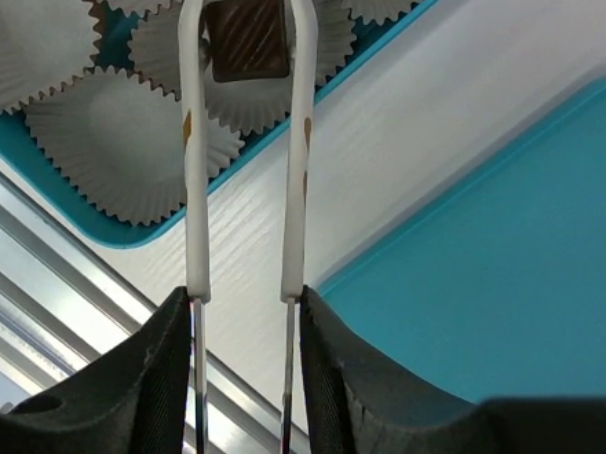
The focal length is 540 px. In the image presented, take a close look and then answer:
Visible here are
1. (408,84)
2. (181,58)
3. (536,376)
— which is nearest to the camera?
(181,58)

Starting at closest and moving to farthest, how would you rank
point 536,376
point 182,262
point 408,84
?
1. point 408,84
2. point 182,262
3. point 536,376

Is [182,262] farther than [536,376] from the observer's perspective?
No

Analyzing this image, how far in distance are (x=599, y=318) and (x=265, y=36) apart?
21.9 cm

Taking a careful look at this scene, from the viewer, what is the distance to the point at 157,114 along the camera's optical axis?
0.734 ft

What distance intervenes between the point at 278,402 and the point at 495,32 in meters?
0.207

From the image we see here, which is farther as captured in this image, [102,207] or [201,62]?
[102,207]

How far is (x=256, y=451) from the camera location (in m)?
0.304

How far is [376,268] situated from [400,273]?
11mm

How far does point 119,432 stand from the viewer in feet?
0.200

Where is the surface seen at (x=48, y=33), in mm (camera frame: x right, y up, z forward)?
(-101, 77, 204)

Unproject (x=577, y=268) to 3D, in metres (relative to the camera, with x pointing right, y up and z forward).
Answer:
(0.128, -0.020, 0.264)

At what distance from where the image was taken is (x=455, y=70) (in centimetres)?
22.6

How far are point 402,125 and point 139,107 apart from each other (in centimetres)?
11.2

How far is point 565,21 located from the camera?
0.220 metres

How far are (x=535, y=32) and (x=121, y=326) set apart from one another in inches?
9.07

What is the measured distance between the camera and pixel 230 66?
15.9 centimetres

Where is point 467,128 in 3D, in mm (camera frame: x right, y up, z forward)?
(70, 42, 236)

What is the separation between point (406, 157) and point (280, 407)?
0.491 ft

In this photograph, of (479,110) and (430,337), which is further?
(430,337)

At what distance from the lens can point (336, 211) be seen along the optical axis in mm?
249

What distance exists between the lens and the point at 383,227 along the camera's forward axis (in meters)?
0.253

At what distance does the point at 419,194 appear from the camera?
0.811 feet
